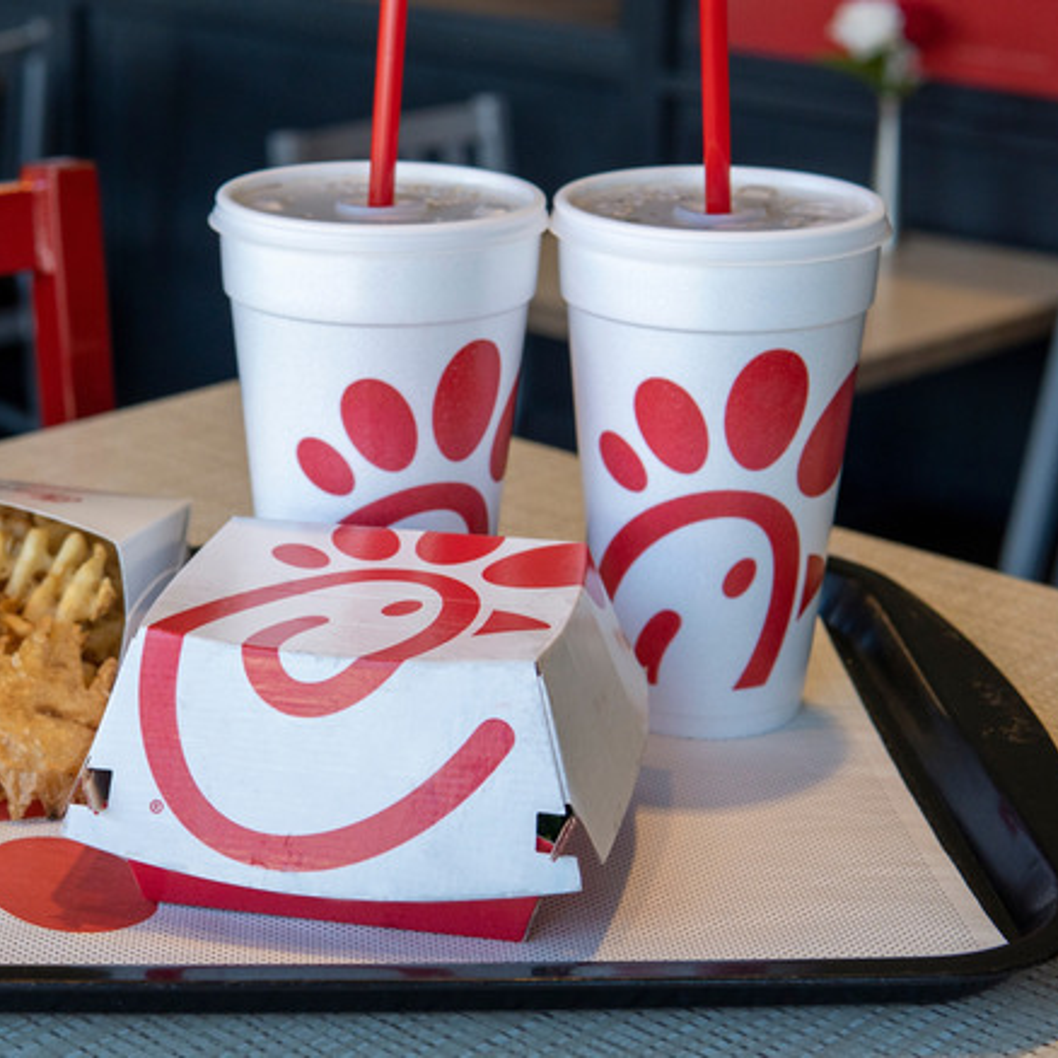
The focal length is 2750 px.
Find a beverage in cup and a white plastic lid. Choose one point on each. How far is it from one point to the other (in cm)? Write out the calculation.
Beverage in cup: at (716, 419), depth ≈ 71.7 cm
White plastic lid: at (713, 235), depth ≈ 69.3 cm
Difference across the image ≈ 4.6 cm
Depth difference = 71.7 − 69.3 = 2.4 cm
Distance = √(difference across the image² + depth difference²) = √(4.6² + 2.4²) = 5.2 cm
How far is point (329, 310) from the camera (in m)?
0.72
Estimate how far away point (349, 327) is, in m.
0.72
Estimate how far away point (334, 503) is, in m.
0.74
